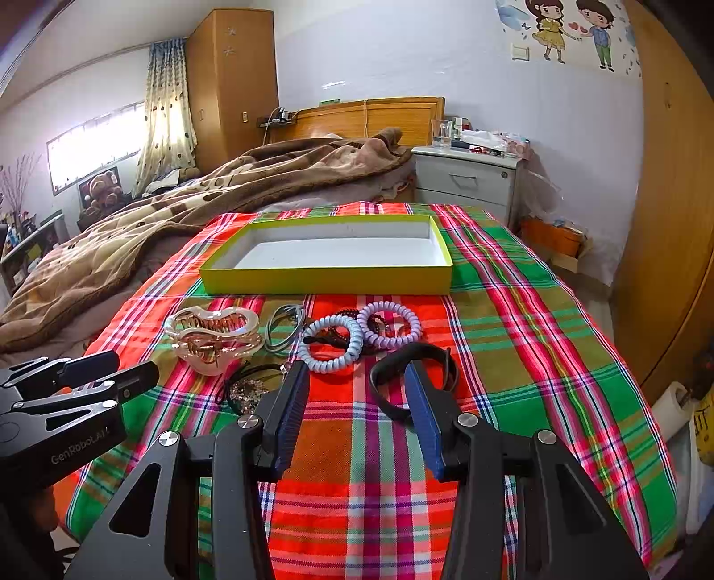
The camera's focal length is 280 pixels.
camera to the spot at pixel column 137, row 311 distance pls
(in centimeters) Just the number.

27.0

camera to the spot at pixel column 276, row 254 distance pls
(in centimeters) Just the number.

36.3

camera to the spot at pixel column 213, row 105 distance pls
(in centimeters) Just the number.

154.2

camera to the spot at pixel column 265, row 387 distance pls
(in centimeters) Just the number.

18.4

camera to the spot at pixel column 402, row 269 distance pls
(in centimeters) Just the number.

25.3

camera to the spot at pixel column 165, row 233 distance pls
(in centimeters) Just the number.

51.8

